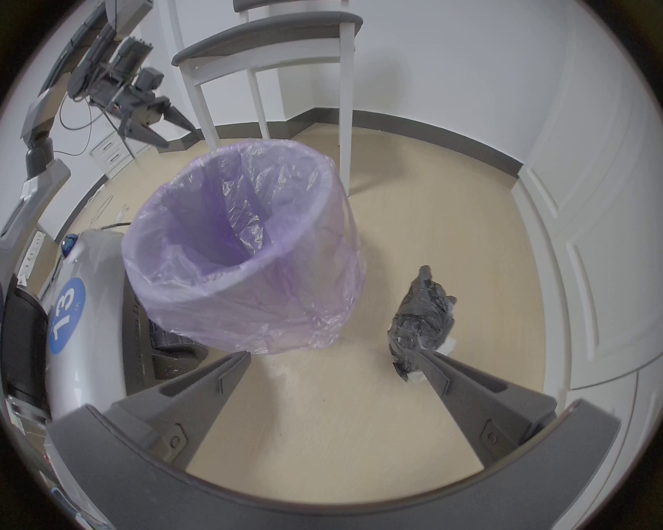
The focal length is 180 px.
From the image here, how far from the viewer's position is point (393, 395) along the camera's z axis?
24.9 cm

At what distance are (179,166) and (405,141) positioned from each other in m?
1.21

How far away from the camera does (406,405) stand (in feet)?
0.78

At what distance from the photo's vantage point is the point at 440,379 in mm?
67

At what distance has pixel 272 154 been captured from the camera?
0.20 meters

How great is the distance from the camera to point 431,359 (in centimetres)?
7.8

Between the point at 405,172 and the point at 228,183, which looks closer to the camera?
the point at 228,183

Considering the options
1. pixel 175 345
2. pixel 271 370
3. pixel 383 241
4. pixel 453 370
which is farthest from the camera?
pixel 383 241

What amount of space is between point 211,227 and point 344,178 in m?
0.35

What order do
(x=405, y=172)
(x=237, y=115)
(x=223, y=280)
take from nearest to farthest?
1. (x=223, y=280)
2. (x=405, y=172)
3. (x=237, y=115)

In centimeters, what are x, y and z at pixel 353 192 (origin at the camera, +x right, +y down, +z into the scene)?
(6.8, -21.9, 50.9)

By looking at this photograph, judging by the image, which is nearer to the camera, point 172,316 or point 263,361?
point 172,316

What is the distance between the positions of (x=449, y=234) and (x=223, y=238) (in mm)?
515

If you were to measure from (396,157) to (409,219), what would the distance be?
368 mm

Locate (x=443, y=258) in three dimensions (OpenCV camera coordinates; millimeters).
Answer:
(266, -16, 382)

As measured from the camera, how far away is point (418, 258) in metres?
0.39

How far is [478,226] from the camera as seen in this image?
0.44 m

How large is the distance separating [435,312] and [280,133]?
0.95 meters

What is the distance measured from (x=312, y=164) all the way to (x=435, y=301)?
7.81 inches

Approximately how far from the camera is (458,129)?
60.6 centimetres

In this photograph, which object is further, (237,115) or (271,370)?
(237,115)

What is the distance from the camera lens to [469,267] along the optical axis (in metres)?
0.37

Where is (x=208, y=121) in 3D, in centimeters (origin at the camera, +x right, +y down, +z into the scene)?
(-29.3, -34.4, 30.1)
